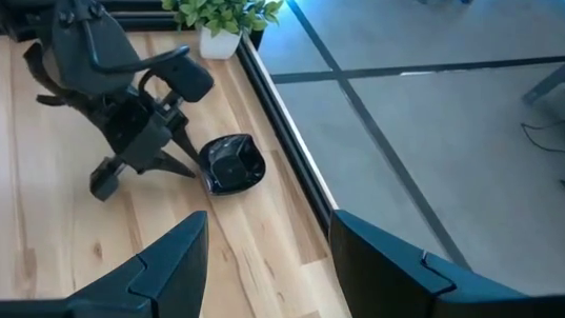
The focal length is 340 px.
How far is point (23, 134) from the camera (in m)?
0.431
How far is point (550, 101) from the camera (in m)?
2.478
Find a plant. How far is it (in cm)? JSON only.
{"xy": [217, 5], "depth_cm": 48.7}
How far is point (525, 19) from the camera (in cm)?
317.8
